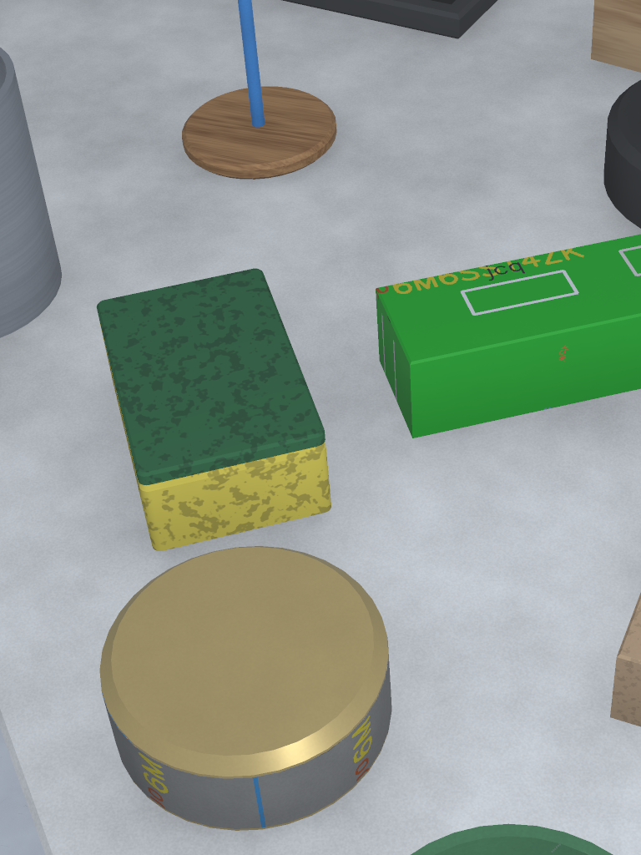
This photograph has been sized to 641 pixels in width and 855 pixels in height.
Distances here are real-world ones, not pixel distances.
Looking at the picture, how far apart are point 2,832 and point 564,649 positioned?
38.67 inches

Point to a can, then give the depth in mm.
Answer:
(248, 687), 419 mm

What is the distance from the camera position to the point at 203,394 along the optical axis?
1.663ft

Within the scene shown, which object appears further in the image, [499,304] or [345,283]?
[345,283]

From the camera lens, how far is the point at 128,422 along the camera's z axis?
49.9 cm

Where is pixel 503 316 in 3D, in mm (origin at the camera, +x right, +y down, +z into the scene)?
(66, -40, 530)

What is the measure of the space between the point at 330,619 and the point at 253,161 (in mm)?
296

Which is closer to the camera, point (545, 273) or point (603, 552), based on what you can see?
point (603, 552)

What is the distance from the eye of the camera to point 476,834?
31.8 centimetres

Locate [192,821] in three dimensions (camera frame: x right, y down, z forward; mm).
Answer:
(-37, 113, 423)

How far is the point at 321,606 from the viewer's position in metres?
0.439

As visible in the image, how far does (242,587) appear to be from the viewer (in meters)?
0.447

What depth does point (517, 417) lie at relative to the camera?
54.5 cm

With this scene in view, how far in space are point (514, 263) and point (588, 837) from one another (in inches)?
8.82

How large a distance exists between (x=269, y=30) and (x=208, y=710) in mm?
463

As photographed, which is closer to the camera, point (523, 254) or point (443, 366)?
point (443, 366)

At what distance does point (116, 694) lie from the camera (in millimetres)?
421

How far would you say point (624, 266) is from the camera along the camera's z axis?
547mm
